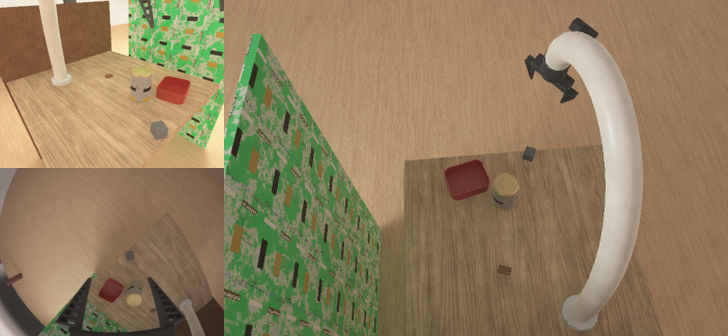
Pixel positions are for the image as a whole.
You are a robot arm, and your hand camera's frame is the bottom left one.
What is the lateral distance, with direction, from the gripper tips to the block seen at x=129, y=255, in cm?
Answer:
Right 5.7 centimeters
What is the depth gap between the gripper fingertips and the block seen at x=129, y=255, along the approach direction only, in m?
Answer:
~0.237 meters
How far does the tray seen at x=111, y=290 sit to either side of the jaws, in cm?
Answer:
Left 2.4 centimeters
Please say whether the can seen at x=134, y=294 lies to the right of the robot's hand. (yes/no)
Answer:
Yes
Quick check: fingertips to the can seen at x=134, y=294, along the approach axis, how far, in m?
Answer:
~0.121 meters
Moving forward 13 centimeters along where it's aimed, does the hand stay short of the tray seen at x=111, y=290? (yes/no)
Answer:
Yes
